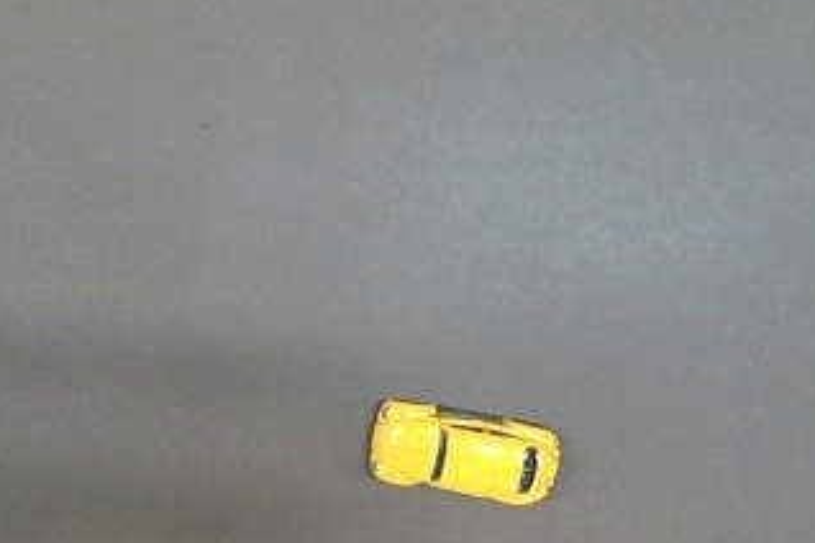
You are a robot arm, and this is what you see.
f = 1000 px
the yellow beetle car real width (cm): 4.3
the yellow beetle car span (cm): 10.6
